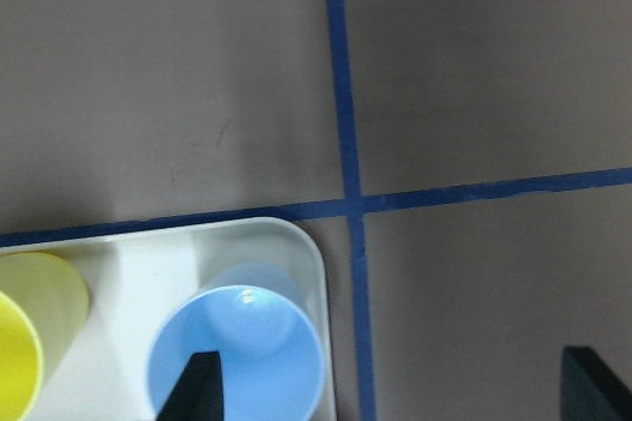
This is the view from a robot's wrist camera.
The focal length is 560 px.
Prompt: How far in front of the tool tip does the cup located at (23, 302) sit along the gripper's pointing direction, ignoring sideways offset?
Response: About 8 centimetres.

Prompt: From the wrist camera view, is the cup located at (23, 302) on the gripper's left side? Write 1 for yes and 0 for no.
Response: 1

